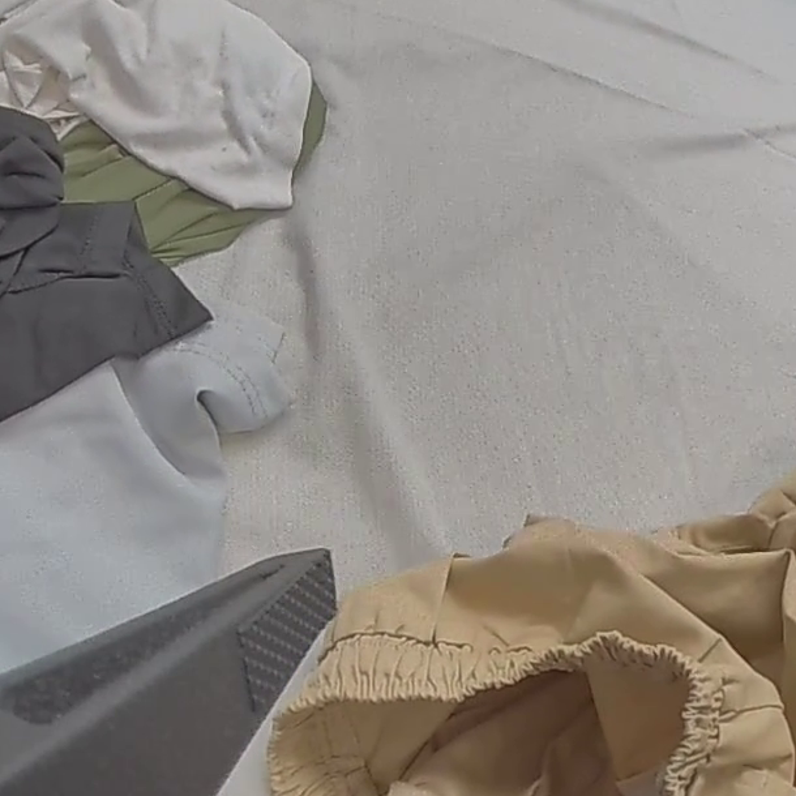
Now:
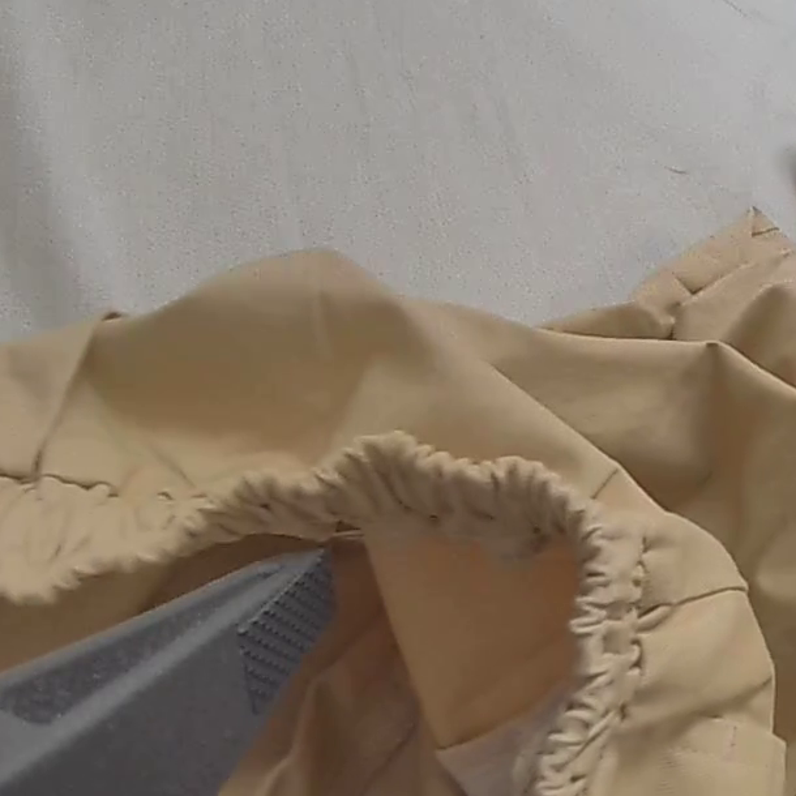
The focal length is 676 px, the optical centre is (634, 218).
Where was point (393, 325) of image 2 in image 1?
[605, 563]
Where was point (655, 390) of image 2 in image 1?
[749, 583]
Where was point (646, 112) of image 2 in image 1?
[777, 326]
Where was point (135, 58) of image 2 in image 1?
[423, 359]
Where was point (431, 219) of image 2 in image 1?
[616, 450]
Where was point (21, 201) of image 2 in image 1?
[373, 469]
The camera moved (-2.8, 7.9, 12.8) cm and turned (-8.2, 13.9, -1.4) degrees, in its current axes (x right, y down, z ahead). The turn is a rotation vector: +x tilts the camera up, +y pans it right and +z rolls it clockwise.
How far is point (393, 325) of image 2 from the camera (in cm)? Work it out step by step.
Same point in image 1: (605, 563)
Lens distortion: too large to triangulate
Estimated depth: about 13.4 cm
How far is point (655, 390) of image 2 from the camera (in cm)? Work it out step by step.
Same point in image 1: (749, 583)
Lens distortion: too large to triangulate
Estimated depth: about 19.0 cm
